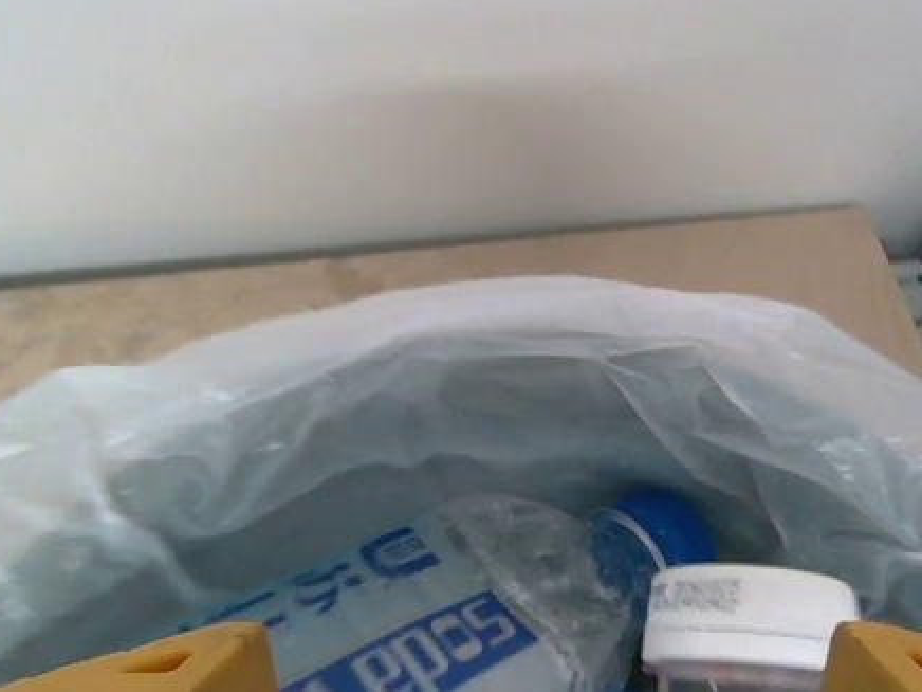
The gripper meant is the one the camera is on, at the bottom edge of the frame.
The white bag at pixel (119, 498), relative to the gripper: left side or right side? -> left
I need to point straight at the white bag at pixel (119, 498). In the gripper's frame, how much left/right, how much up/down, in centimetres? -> 8.7cm to the left, 2.7cm down
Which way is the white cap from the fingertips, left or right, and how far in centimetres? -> 3.4cm to the right
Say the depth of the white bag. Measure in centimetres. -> roughly 16.6cm
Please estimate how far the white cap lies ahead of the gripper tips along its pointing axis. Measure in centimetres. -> roughly 4.3cm
